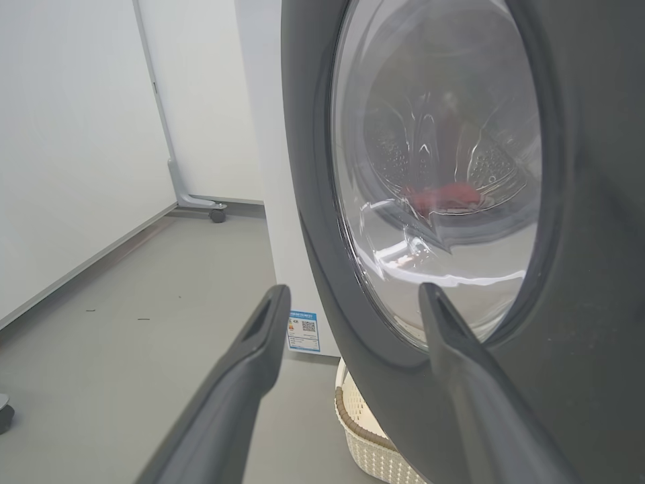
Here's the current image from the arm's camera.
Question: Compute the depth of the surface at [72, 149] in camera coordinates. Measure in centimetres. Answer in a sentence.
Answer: The z-distance from the camera to the surface at [72, 149] is 79.5cm.

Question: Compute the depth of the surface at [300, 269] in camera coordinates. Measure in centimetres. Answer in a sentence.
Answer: The z-distance from the camera to the surface at [300, 269] is 53.2cm.

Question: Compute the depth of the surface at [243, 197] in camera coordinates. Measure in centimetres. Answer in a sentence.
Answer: The z-distance from the camera to the surface at [243, 197] is 115.0cm.

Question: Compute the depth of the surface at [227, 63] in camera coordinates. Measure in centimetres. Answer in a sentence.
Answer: The z-distance from the camera to the surface at [227, 63] is 92.1cm.

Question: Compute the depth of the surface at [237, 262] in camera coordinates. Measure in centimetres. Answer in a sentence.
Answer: The z-distance from the camera to the surface at [237, 262] is 97.1cm.

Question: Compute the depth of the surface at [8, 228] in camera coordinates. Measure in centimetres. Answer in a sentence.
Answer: The z-distance from the camera to the surface at [8, 228] is 68.5cm.

